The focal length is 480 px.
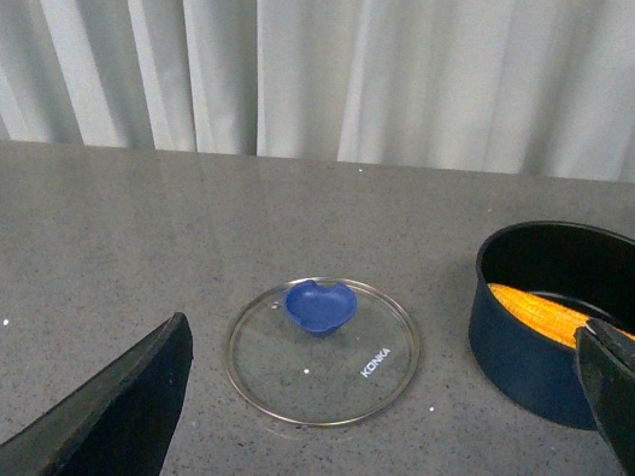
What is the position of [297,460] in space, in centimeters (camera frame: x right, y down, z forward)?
(-1.4, 15.4, 33.3)

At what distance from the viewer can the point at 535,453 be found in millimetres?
333

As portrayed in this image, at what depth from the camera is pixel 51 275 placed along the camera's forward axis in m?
0.521

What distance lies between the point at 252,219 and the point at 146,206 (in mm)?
149

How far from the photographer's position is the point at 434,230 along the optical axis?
577 mm

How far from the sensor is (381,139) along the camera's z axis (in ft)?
2.358

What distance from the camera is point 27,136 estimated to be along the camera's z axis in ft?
2.675

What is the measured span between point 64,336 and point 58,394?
69 millimetres

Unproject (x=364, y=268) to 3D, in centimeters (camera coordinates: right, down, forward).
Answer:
(5.1, 3.2, 51.7)

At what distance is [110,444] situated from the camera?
7.3cm

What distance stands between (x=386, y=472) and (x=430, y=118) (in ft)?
1.697

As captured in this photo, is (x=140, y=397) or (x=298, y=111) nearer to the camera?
(x=140, y=397)

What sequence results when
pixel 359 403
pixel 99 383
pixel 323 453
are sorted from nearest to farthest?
pixel 99 383, pixel 323 453, pixel 359 403

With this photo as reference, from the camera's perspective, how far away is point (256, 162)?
75.3 centimetres

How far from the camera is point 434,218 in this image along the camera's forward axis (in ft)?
1.975

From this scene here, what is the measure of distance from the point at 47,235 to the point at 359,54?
456 millimetres

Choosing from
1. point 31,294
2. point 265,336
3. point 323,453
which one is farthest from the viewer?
point 31,294

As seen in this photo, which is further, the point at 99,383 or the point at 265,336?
the point at 265,336

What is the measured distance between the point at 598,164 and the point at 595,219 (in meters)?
0.129

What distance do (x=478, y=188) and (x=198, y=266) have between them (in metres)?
0.396

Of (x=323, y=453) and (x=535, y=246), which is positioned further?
(x=535, y=246)

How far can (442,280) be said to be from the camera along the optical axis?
0.499 metres

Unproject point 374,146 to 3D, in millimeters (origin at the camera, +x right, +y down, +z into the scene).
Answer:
(86, -139, 725)
